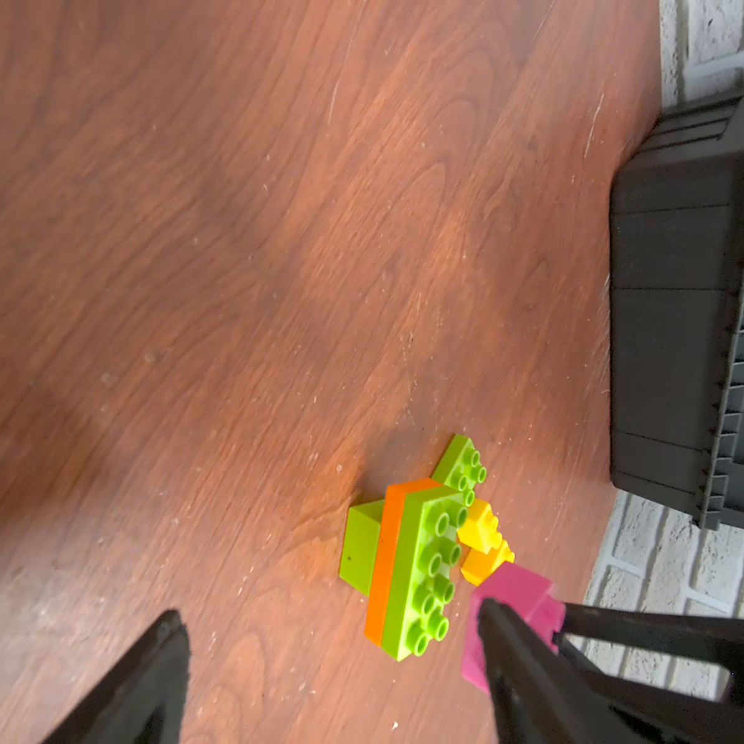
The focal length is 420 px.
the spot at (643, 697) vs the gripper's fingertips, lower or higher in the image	Lower
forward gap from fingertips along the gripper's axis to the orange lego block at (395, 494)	7.1 centimeters
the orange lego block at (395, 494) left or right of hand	Right
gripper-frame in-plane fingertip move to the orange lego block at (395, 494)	Right by 2.3 centimeters; down by 2.7 centimeters
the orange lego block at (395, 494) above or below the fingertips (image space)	Above
